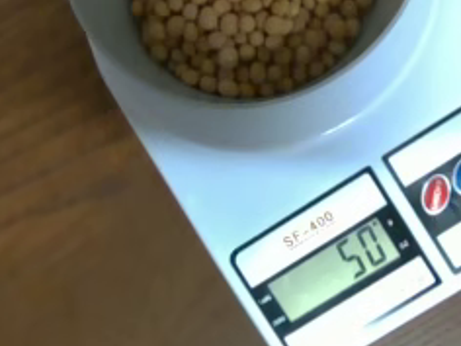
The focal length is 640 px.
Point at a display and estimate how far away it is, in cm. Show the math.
Pixel: (350, 260)
Opposite edges: (280, 303), (388, 237)
Span in pixels = √((388 − 280)² + (303 − 237)²) = 127 px
Actual span ≈ 5.1 cm
Depth = focal length × actual span / span in pixels = 640 × 5.1 / 127 = 25.7 cm
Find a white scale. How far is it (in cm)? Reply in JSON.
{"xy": [358, 217], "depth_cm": 25.5}
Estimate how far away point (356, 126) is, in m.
0.253
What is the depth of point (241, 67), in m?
0.233
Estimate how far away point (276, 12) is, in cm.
22.7
